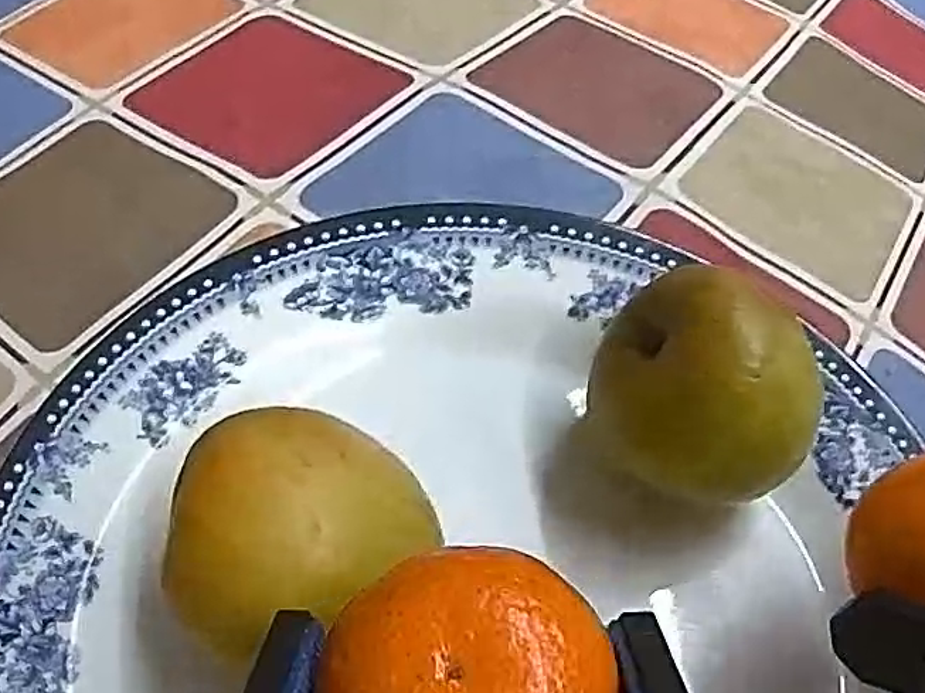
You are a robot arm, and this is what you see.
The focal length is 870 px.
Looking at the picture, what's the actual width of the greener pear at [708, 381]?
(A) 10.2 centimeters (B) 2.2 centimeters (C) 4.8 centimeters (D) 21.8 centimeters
C
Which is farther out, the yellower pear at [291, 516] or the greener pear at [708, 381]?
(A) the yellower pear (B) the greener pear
B
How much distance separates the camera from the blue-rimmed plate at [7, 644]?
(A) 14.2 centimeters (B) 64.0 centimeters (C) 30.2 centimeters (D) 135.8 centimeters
A
